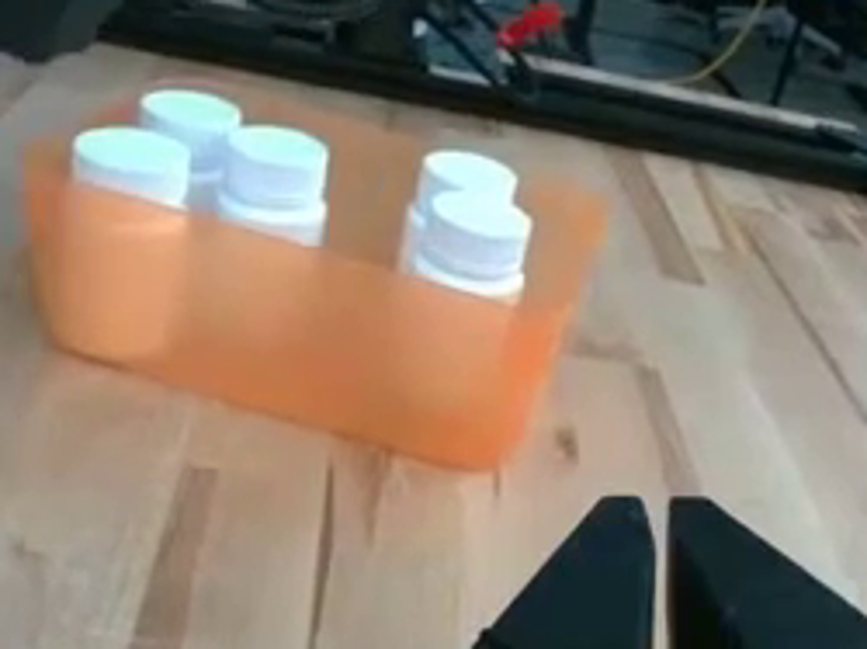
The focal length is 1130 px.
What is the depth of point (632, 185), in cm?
68.0
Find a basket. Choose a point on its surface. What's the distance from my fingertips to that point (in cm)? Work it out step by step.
Where the fingertips would meet: at (677, 556), depth ≈ 10.9 cm
Basket: at (303, 317), depth ≈ 35.9 cm
Forward = object depth - fingertip depth = 35.9 - 10.9 = 25.0 cm
Right of the fingertips ≈ -9.5 cm
Down from the fingertips ≈ -3.3 cm
Total distance = √(forward² + right² + down²) = √(25.0² + (-9.5)² + (-3.3)²) = 26.9 cm
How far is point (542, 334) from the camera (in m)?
0.353
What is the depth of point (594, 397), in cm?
44.6
